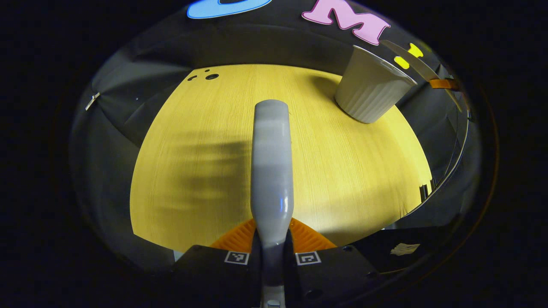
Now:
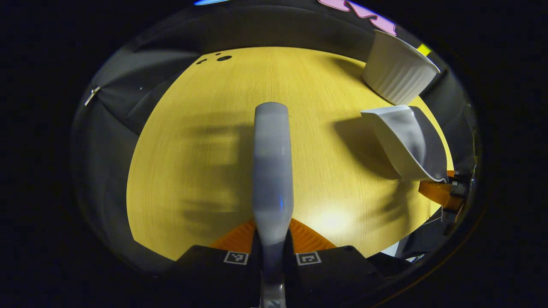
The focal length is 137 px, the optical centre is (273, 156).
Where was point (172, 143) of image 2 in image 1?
[173, 151]
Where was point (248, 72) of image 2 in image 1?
[233, 91]
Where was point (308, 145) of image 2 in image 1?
hidden
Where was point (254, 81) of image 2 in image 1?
[238, 101]
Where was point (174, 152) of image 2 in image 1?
[175, 159]
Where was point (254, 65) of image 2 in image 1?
[239, 84]
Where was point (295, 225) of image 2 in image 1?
on the gripper
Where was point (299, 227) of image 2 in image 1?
on the gripper
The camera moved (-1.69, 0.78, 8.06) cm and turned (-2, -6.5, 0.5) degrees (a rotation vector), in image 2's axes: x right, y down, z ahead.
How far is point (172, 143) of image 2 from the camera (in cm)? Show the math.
In image 1: (173, 151)
Lens distortion: too large to triangulate
Estimated depth ≈ 20.6 cm
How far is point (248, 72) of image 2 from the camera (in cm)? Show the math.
In image 1: (233, 91)
Lens distortion: too large to triangulate
Estimated depth ≈ 28.8 cm
